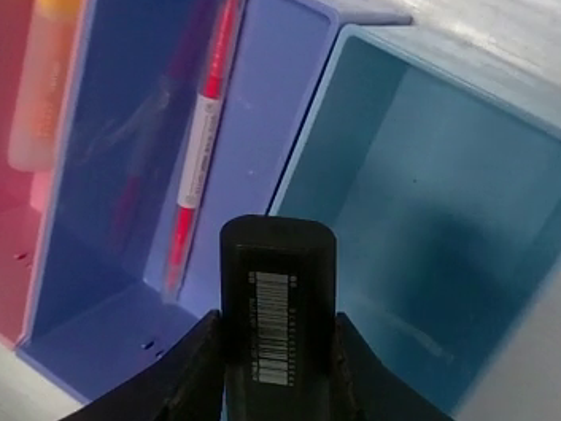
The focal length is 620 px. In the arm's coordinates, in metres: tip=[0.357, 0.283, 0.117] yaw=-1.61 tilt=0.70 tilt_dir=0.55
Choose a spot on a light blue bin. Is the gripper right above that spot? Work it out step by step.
Light blue bin: at (464, 229)
Where the gripper would land: (279, 324)
Error right in the picture ~ 0.023 m
Error up in the picture ~ 0.002 m
Picture right, in the arm's axes = (cos(yaw), sin(yaw)) = (cos(-1.61), sin(-1.61)) = (-0.039, -0.999)
Picture up, in the arm's axes = (-sin(yaw), cos(yaw)) = (0.999, -0.039)
Move = error right * picture right + error up * picture up = 0.023 * (-0.039, -0.999) + 0.002 * (0.999, -0.039) = (0.001, -0.023) m
New position = tip + move = (0.357, 0.283) + (0.001, -0.023) = (0.358, 0.260) m
Length of the move = sqrt(0.001**2 + (-0.023)**2) = 0.023 m
Lined up (within 0.02 m)? 0.023 >= 0.02, so no
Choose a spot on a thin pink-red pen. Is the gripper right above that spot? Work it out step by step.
Thin pink-red pen: at (202, 119)
Where the gripper would land: (279, 324)
Error right in the picture ~ -0.081 m
Error up in the picture ~ 0.036 m
Picture right, in the arm's axes = (cos(yaw), sin(yaw)) = (cos(-1.61), sin(-1.61)) = (-0.039, -0.999)
Picture up, in the arm's axes = (-sin(yaw), cos(yaw)) = (0.999, -0.039)
Move = error right * picture right + error up * picture up = -0.081 * (-0.039, -0.999) + 0.036 * (0.999, -0.039) = (0.039, 0.080) m
New position = tip + move = (0.357, 0.283) + (0.039, 0.080) = (0.396, 0.363) m
Length of the move = sqrt(0.039**2 + 0.080**2) = 0.089 m
Lined up (within 0.02 m)? 0.089 >= 0.02, so no
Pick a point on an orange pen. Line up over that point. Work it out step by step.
Orange pen: at (51, 24)
Where the gripper would land: (279, 324)
Error right in the picture ~ -0.143 m
Error up in the picture ~ 0.071 m
Picture right, in the arm's axes = (cos(yaw), sin(yaw)) = (cos(-1.61), sin(-1.61)) = (-0.039, -0.999)
Picture up, in the arm's axes = (-sin(yaw), cos(yaw)) = (0.999, -0.039)
Move = error right * picture right + error up * picture up = -0.143 * (-0.039, -0.999) + 0.071 * (0.999, -0.039) = (0.077, 0.140) m
New position = tip + move = (0.357, 0.283) + (0.077, 0.140) = (0.434, 0.423) m
Length of the move = sqrt(0.077**2 + 0.140**2) = 0.160 m
Lined up to begin with (within 0.02 m)? 0.160 >= 0.02, so no
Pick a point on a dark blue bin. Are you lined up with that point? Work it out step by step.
Dark blue bin: at (115, 229)
Where the gripper would land: (279, 324)
Error right in the picture ~ -0.111 m
Error up in the picture ~ -0.008 m (measured parallel to the ground, though from here the point appears above the landing spot)
Picture right, in the arm's axes = (cos(yaw), sin(yaw)) = (cos(-1.61), sin(-1.61)) = (-0.039, -0.999)
Picture up, in the arm's axes = (-sin(yaw), cos(yaw)) = (0.999, -0.039)
Move = error right * picture right + error up * picture up = -0.111 * (-0.039, -0.999) + (-0.008) * (0.999, -0.039) = (-0.004, 0.111) m
New position = tip + move = (0.357, 0.283) + (-0.004, 0.111) = (0.353, 0.394) m
Length of the move = sqrt((-0.004)**2 + 0.111**2) = 0.111 m
Lined up (within 0.02 m)? 0.111 >= 0.02, so no
